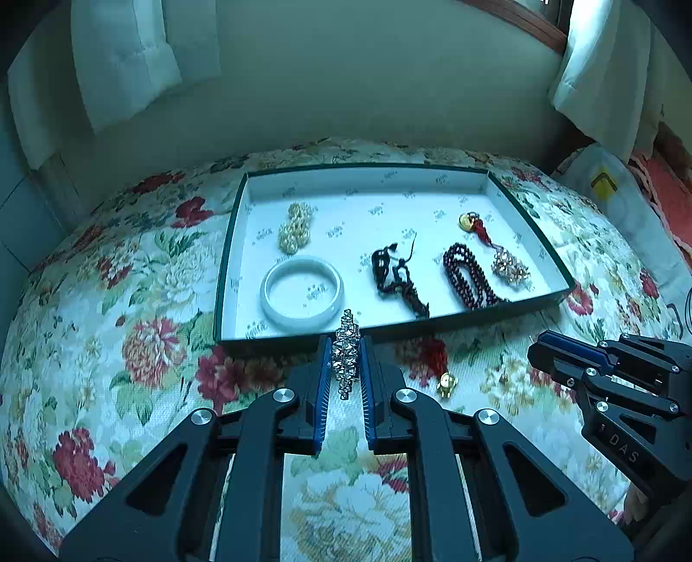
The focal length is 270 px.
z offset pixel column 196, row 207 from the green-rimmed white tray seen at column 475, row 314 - 14 cm
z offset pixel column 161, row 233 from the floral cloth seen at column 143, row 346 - 9 cm
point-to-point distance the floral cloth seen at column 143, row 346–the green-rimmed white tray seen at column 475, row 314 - 28 cm
